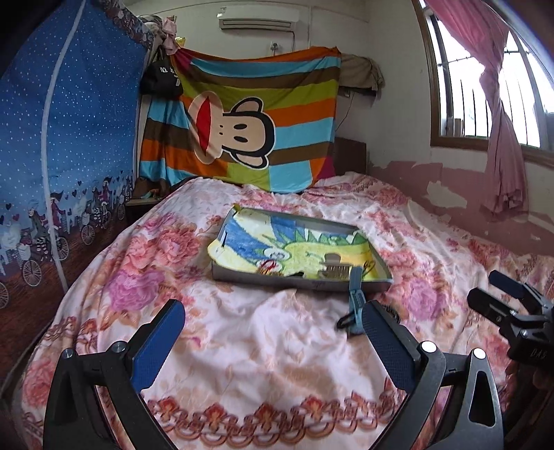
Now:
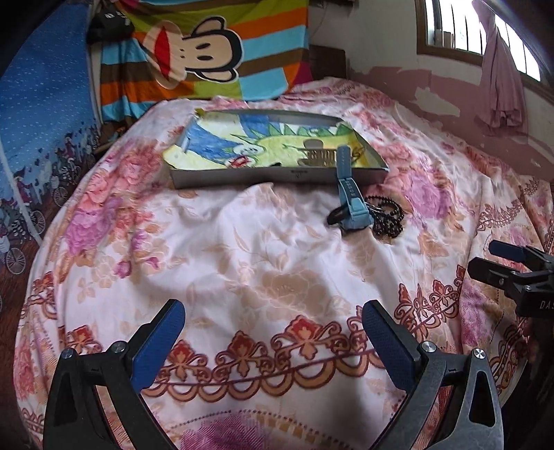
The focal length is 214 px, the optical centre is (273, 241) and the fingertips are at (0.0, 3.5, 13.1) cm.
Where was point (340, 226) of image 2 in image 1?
[347, 331]
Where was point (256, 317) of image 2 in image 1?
[280, 394]
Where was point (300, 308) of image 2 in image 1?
[312, 390]
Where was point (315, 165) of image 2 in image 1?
[332, 277]
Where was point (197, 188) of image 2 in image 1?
[232, 283]
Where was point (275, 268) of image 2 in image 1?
[294, 361]
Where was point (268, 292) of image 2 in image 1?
[288, 377]
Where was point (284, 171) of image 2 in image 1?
[306, 282]
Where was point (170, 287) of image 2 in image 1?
[210, 363]
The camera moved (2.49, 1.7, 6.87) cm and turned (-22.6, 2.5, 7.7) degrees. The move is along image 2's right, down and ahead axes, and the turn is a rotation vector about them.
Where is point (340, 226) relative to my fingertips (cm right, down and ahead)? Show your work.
Match in image 1: (347, 331)
Lens distortion: too large to triangulate
Depth ~ 25.5 cm
Right of the camera ~ 8.3 cm
Down from the camera ~ -1.8 cm
Offset = (right, down, depth) - fingertips = (8.3, -1.8, 25.5) - (0.0, 3.5, 13.1) = (8.3, -5.3, 12.4) cm
Between the fingers? no
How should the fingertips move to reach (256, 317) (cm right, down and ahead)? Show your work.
Match in image 1: (280, 394)
Lens distortion: too large to triangulate
Depth ~ 15.0 cm
Right of the camera ~ -1.3 cm
Down from the camera ~ 5.6 cm
Offset = (right, down, depth) - fingertips = (-1.3, 5.6, 15.0) - (0.0, 3.5, 13.1) = (-1.3, 2.1, 1.9) cm
Between the fingers? no
